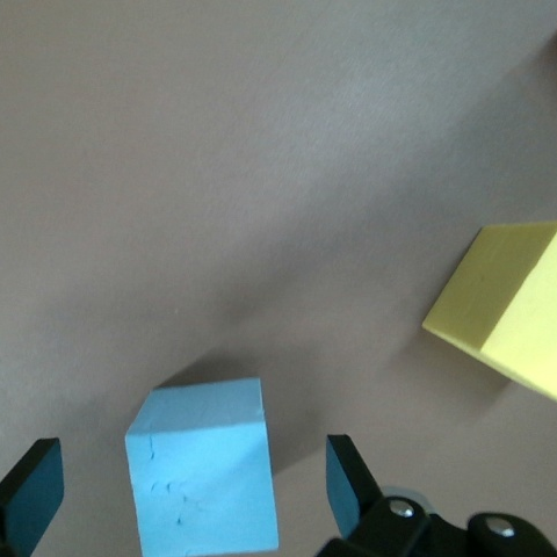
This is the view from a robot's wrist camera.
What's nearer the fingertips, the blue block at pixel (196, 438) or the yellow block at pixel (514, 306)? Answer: The blue block
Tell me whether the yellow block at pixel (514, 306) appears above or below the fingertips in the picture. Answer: Above
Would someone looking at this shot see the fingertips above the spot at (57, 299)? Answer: No
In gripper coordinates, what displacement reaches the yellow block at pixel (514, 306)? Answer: Right: 132 mm, then up: 46 mm, then forward: 25 mm
